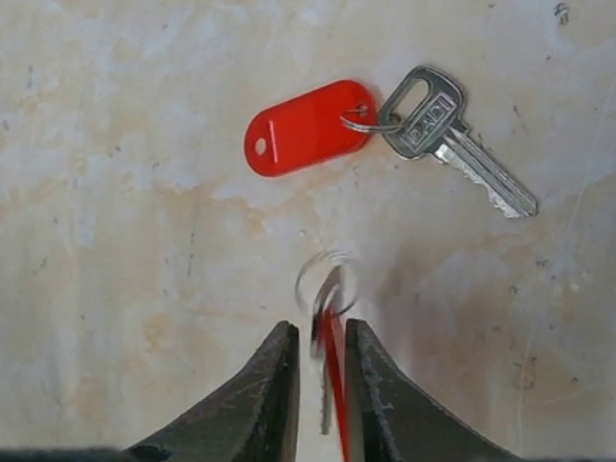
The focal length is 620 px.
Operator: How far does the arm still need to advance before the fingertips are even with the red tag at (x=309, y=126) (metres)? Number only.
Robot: 0.071
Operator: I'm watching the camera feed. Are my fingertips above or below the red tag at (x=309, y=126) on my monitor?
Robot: below
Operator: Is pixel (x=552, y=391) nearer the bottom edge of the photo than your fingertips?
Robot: yes
